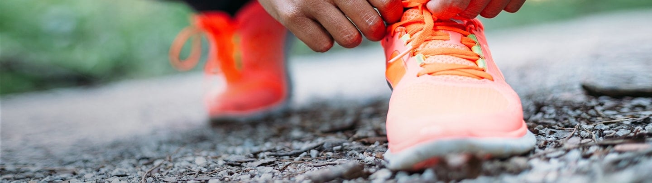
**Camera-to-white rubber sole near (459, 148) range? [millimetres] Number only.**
354

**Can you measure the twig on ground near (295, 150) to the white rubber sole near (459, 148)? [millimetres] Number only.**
163

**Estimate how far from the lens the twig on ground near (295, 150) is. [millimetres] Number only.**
482

